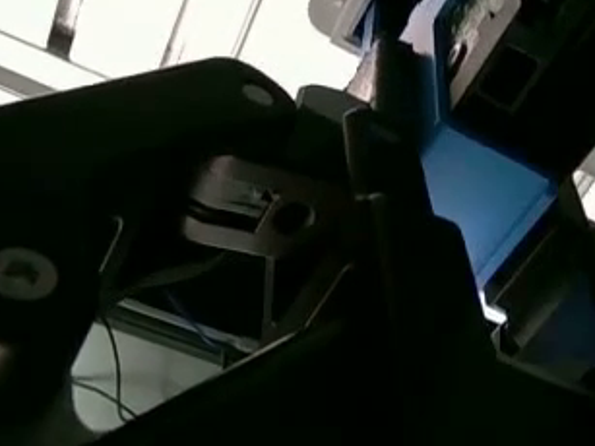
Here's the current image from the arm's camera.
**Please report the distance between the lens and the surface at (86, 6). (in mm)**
274 millimetres.

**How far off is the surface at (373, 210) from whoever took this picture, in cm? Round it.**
9 centimetres.

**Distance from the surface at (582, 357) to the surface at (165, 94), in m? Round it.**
0.06 metres.

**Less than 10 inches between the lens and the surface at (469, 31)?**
Yes.

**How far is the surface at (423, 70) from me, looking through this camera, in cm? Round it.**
13 centimetres.

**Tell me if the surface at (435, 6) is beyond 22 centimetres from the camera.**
No.

